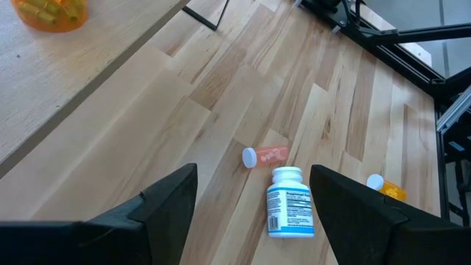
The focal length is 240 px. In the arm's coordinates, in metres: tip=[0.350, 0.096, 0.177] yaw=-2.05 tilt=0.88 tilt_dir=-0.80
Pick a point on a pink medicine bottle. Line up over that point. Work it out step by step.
Pink medicine bottle: at (262, 157)
Going straight down, the gripper lands at: (187, 222)
Gap right in the image ≈ 0.094 m
Gap up in the image ≈ 0.090 m
Image right, in the arm's axes = (cos(yaw), sin(yaw)) = (cos(-2.05), sin(-2.05)) = (-0.461, -0.887)
Image up, in the arm's axes = (-sin(yaw), cos(yaw)) = (0.887, -0.461)
Move = gap right * image right + gap up * image up = 0.094 * (-0.461, -0.887) + 0.090 * (0.887, -0.461) = (0.036, -0.125) m
Goal = tip + move = (0.350, 0.096) + (0.036, -0.125) = (0.386, -0.029) m
Distance to move = sqrt(0.036^2 + (-0.125)^2) = 0.130 m
Lined up before moving (within 0.02 m)? 0.130 >= 0.02, so no
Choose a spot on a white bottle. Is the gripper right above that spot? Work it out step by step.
White bottle: at (288, 197)
Going straight down, the gripper lands at: (187, 222)
Gap right in the image ≈ 0.112 m
Gap up in the image ≈ 0.029 m
Image right, in the arm's axes = (cos(yaw), sin(yaw)) = (cos(-2.05), sin(-2.05)) = (-0.461, -0.887)
Image up, in the arm's axes = (-sin(yaw), cos(yaw)) = (0.887, -0.461)
Move = gap right * image right + gap up * image up = 0.112 * (-0.461, -0.887) + 0.029 * (0.887, -0.461) = (-0.026, -0.113) m
Goal = tip + move = (0.350, 0.096) + (-0.026, -0.113) = (0.324, -0.017) m
Distance to move = sqrt((-0.026)^2 + (-0.113)^2) = 0.116 m
Lined up (within 0.02 m)? 0.116 >= 0.02, so no
